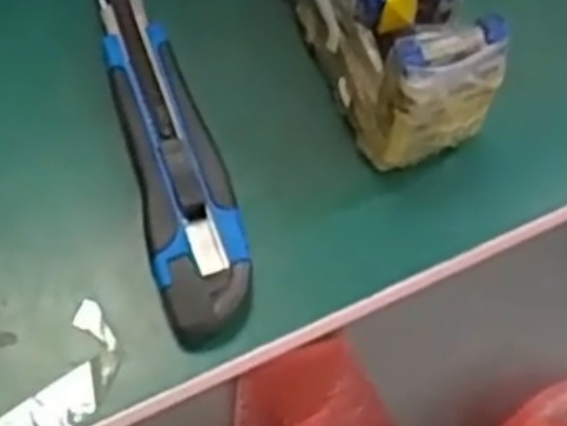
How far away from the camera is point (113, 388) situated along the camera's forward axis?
39.8cm

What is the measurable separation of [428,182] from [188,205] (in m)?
0.110

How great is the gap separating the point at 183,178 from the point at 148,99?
4.7cm

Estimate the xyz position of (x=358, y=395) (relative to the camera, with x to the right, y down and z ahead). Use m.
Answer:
(0.083, 0.201, 1.129)

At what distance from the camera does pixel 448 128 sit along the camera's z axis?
0.425 meters

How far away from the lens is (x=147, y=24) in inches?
17.88

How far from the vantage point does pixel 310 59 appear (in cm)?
46.5

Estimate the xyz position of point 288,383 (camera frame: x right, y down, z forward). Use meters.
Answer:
(0.005, 0.188, 1.125)

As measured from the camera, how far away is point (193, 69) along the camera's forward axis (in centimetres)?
45.5

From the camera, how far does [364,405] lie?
112.7 cm

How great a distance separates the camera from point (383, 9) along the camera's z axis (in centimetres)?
40.5

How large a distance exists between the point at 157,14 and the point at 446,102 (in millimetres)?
146

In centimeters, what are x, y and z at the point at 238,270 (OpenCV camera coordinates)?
(-1.8, 2.3, 40.3)

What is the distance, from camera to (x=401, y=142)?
1.377 feet

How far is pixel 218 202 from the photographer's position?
41.7 cm
